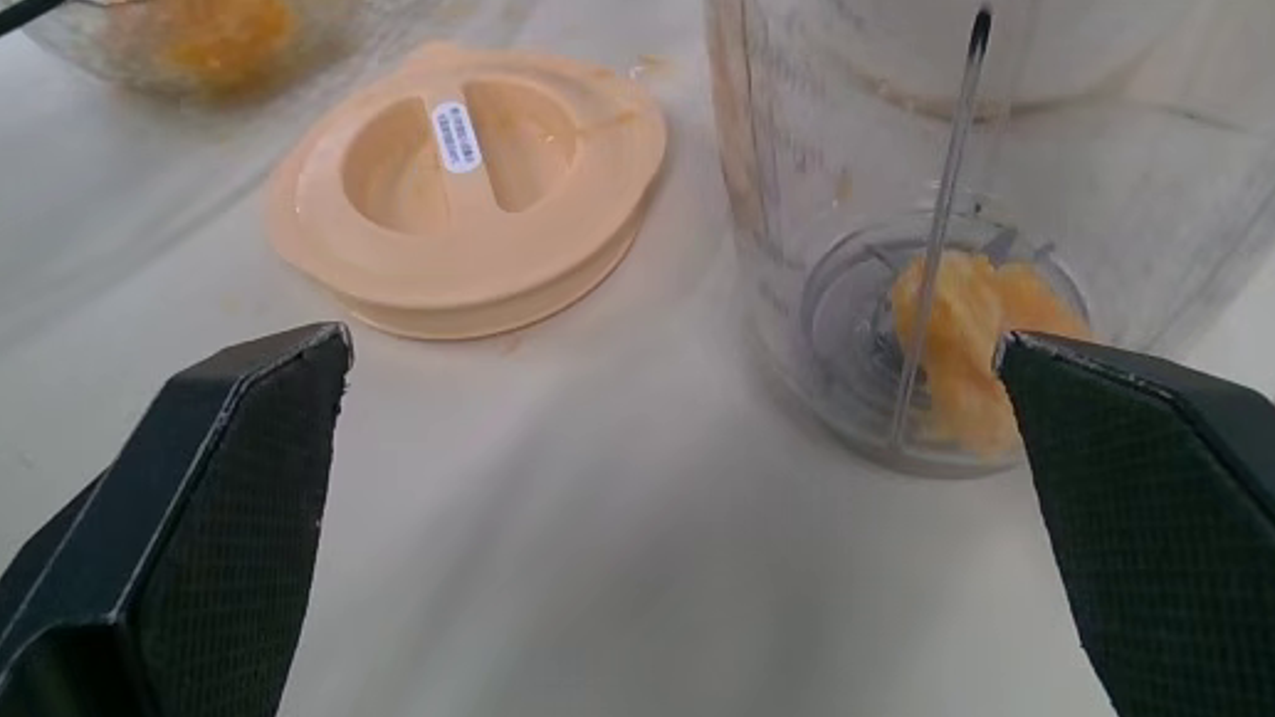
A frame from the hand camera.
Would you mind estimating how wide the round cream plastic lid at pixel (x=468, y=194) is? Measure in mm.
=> 125 mm
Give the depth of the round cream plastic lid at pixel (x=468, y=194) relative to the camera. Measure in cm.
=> 30.8 cm
